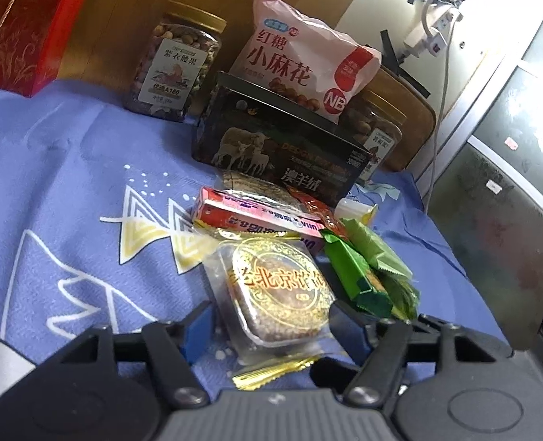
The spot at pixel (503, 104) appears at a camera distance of 52 cm.
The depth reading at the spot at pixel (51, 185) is 16 cm.
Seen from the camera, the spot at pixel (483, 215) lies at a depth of 56 cm.
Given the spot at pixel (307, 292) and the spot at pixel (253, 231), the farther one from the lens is the spot at pixel (253, 231).
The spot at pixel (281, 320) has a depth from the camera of 14 cm.
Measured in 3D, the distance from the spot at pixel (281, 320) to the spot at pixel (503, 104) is 77 cm.
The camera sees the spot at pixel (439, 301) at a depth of 33 cm.
